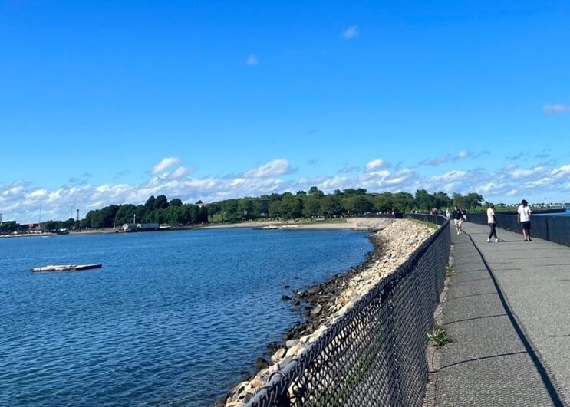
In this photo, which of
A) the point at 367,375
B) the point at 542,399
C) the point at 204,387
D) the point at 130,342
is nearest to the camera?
the point at 367,375

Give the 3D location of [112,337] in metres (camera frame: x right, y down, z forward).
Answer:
(-6.55, 5.11, 21.16)

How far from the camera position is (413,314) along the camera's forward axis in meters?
6.95

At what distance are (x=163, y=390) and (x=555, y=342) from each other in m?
9.61

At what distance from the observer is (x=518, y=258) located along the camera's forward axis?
18769 mm

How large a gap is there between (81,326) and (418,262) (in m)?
19.7

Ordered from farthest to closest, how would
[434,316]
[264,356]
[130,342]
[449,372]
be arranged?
[130,342], [264,356], [434,316], [449,372]

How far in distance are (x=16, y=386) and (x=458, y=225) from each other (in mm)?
29928

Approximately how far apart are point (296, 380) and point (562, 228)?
81.5 feet

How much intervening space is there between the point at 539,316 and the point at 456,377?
3.58m

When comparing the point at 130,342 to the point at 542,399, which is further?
the point at 130,342

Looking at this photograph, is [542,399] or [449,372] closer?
[542,399]

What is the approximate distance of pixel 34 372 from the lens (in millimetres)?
16701

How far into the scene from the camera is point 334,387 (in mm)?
3410

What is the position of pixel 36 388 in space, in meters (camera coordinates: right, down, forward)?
(-6.66, 4.96, 14.94)

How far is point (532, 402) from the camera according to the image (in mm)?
5335

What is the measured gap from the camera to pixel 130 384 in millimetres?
14541

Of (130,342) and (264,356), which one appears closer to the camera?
(264,356)

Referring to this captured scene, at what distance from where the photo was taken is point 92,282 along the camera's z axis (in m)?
43.8

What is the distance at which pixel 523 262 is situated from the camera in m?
17.5

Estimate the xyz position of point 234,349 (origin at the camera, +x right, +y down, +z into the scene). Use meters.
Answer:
(-1.61, 4.67, 17.64)

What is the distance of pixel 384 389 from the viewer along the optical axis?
14.1 feet

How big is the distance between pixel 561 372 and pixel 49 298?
113 ft
